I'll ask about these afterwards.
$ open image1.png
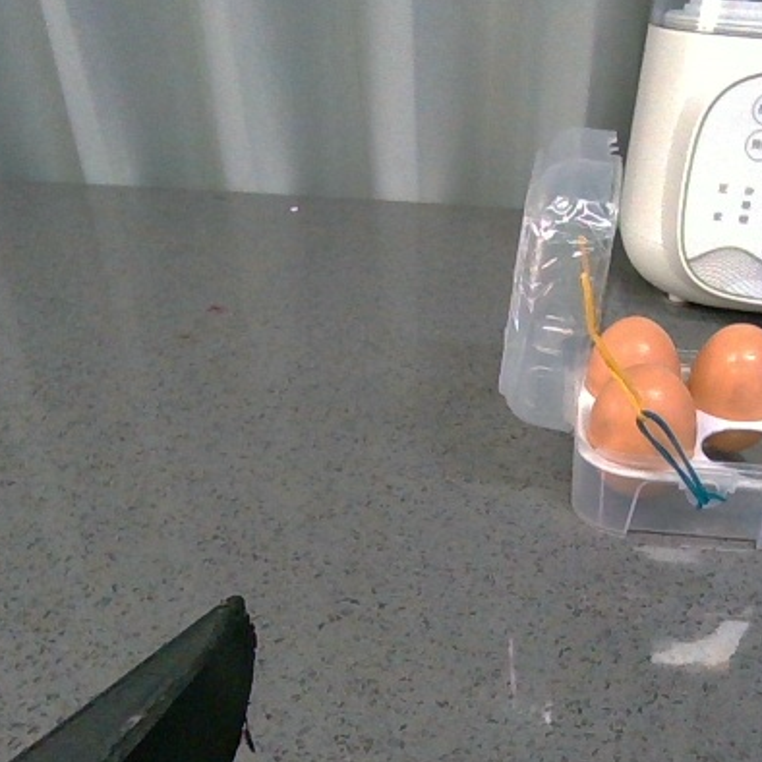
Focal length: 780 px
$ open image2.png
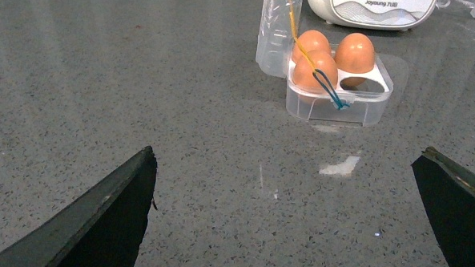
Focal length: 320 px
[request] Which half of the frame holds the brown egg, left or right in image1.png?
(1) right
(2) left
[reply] 1
